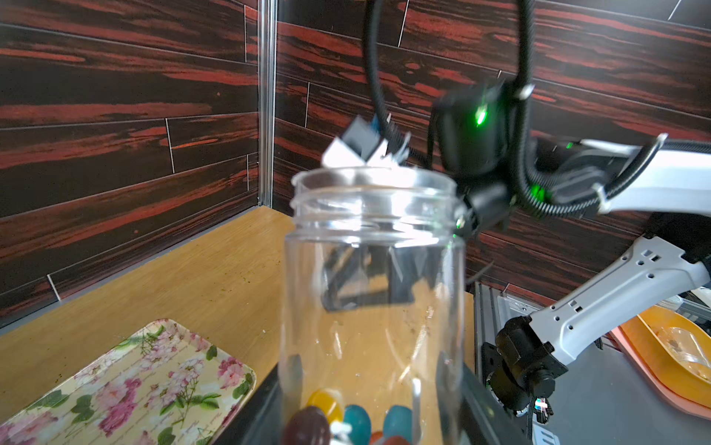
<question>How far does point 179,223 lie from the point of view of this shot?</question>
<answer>0.592 meters</answer>
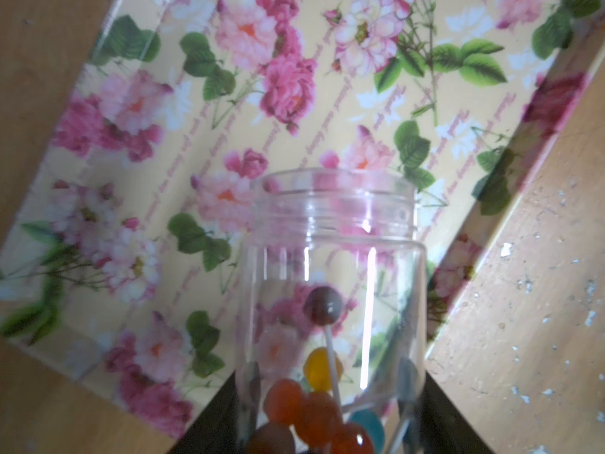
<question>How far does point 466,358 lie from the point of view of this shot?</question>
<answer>0.137 meters</answer>
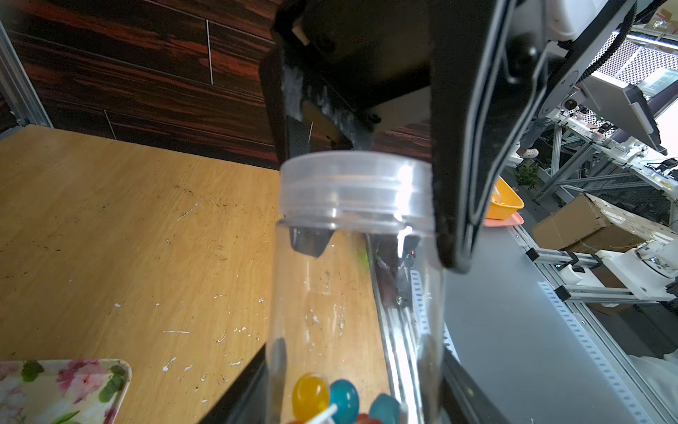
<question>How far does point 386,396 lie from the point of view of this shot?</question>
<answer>0.063 meters</answer>
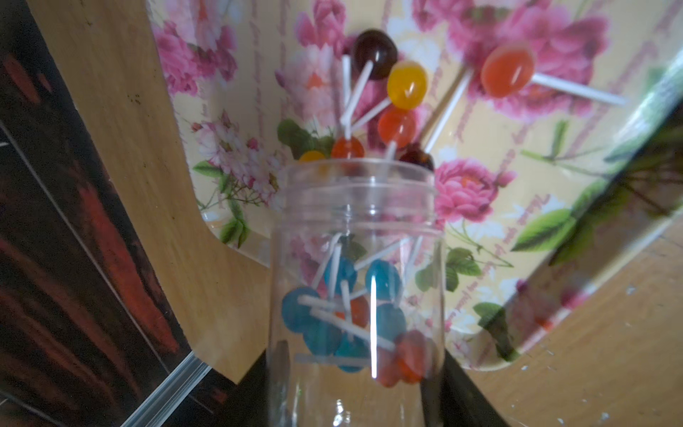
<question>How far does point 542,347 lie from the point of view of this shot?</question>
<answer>0.126 meters</answer>
